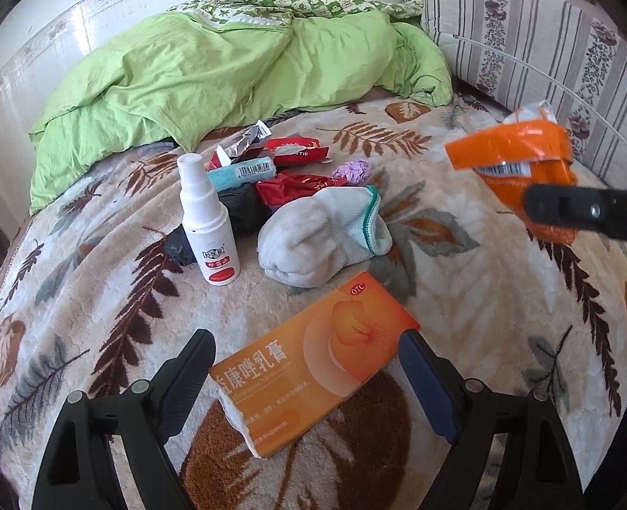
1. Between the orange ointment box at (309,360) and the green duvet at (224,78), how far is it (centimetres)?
45.4cm
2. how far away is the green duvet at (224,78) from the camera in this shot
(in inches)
13.9in
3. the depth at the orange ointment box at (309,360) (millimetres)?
109mm
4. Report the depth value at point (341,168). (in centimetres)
23.9cm
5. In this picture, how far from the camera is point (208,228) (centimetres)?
14.2cm
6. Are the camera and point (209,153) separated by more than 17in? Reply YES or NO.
NO
